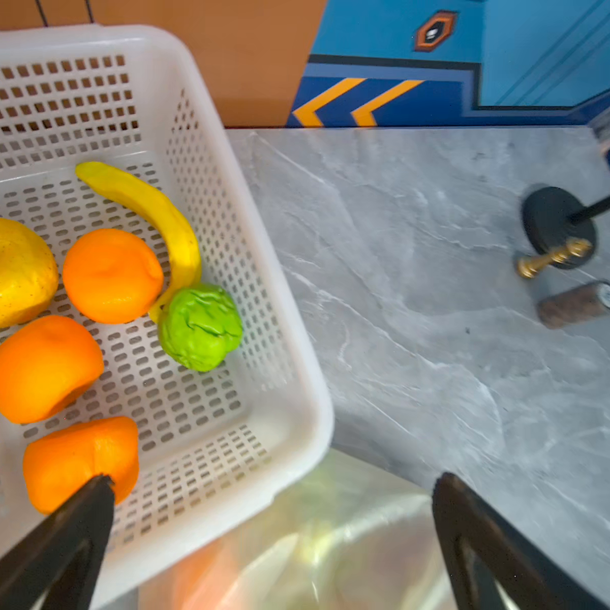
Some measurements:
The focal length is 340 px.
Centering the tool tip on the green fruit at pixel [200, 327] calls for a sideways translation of 5.9 cm left.
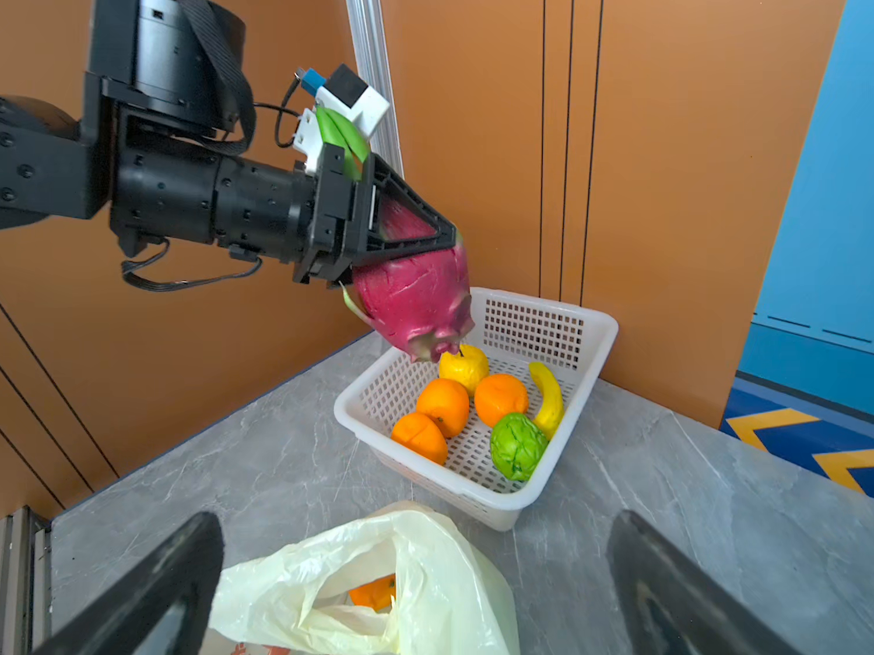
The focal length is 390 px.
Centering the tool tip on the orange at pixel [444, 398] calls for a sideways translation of 3.7 cm right.
